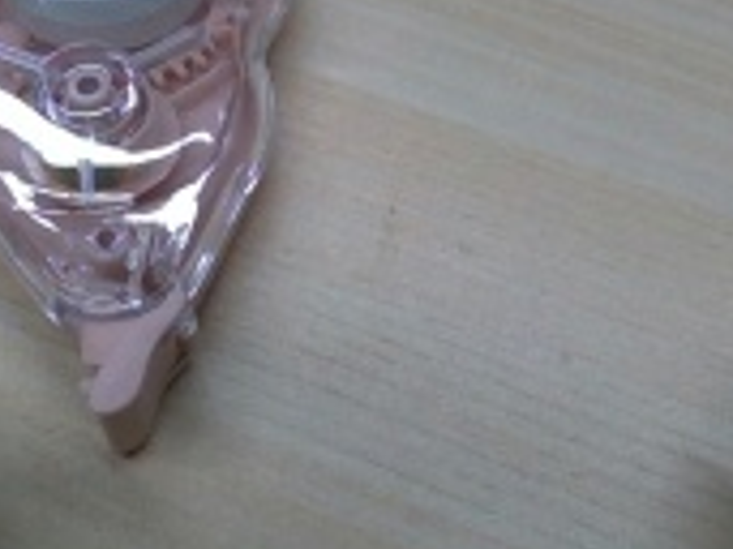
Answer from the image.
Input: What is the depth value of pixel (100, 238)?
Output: Approximately 10.5 cm.
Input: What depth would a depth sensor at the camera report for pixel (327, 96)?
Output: Approximately 13.1 cm.
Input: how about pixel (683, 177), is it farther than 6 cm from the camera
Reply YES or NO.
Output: YES.
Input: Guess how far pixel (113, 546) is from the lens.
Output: Approximately 9.9 cm.
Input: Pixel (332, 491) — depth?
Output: Approximately 10.4 cm.
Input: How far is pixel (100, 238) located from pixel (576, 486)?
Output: Approximately 6.1 cm.
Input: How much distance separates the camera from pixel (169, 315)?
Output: Approximately 10.0 cm.
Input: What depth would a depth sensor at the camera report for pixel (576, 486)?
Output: Approximately 10.8 cm.
